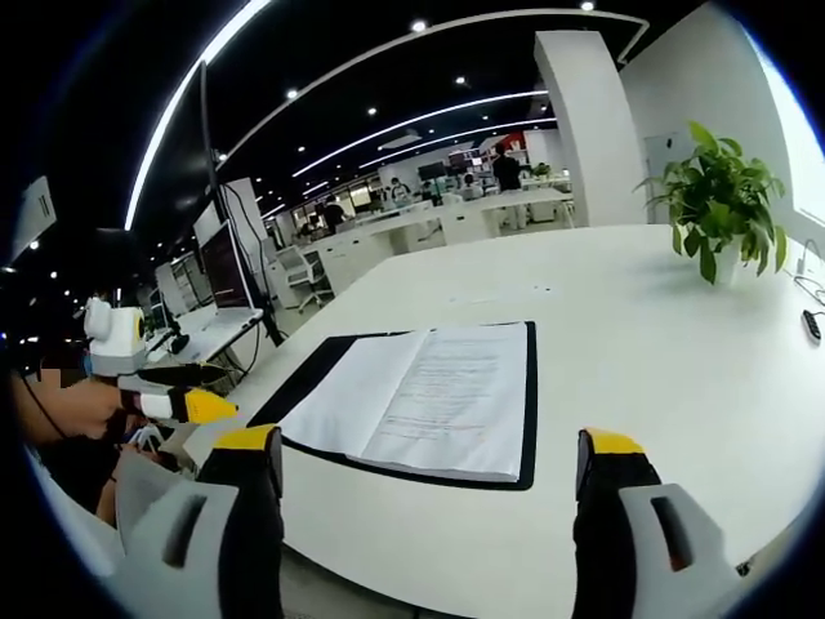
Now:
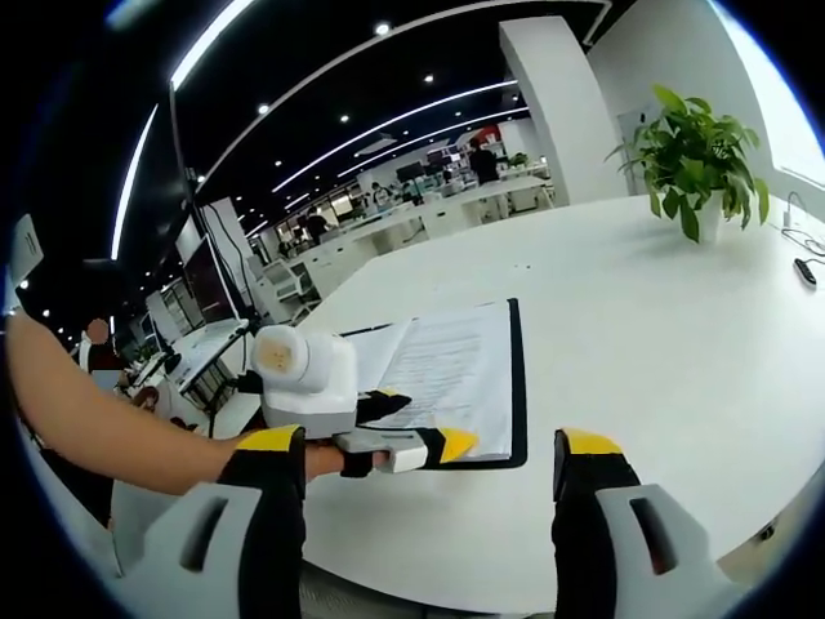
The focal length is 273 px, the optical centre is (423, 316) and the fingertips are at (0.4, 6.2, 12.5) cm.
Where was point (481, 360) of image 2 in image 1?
[497, 381]
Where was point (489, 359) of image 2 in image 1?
[504, 381]
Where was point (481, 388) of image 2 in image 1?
[495, 410]
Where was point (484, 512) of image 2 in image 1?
[489, 527]
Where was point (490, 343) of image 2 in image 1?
[506, 365]
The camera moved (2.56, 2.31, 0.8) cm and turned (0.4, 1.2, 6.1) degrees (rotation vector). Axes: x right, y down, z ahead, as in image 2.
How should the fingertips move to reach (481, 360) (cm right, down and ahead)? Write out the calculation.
Match in image 1: (497, 381)
Lens distortion: too large to triangulate
Depth ≈ 34.8 cm
Right of the camera ≈ 7.6 cm
Down from the camera ≈ 5.8 cm
From the fingertips = (right, down, depth) - fingertips = (7.6, 5.8, 34.8) - (0.4, 6.2, 12.5) = (7.2, -0.4, 22.3) cm
Between the fingers? no
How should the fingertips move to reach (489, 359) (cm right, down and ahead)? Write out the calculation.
Match in image 1: (504, 381)
Lens distortion: too large to triangulate
Depth ≈ 34.4 cm
Right of the camera ≈ 8.6 cm
Down from the camera ≈ 5.6 cm
From the fingertips = (right, down, depth) - fingertips = (8.6, 5.6, 34.4) - (0.4, 6.2, 12.5) = (8.2, -0.6, 21.9) cm
Between the fingers? no
